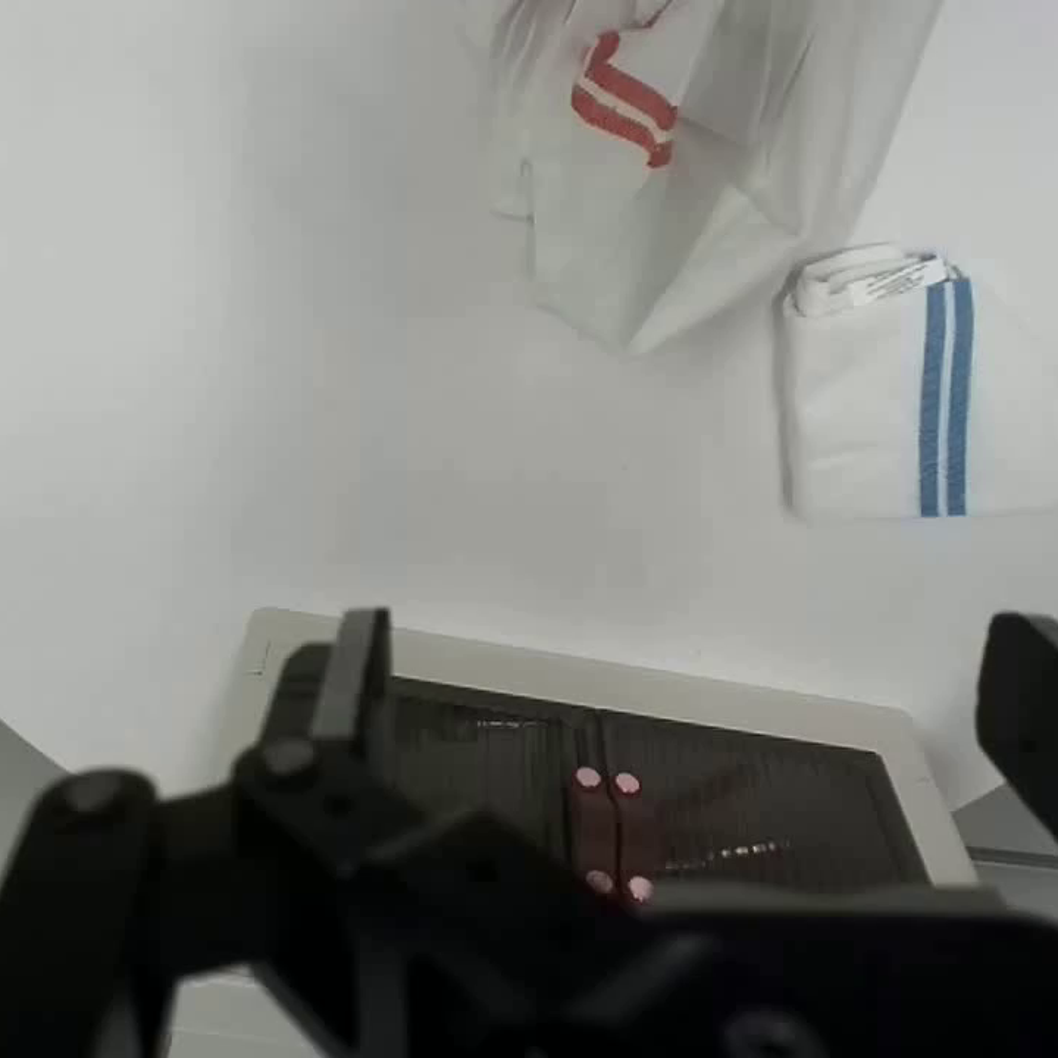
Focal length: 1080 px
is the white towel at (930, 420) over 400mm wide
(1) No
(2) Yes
1
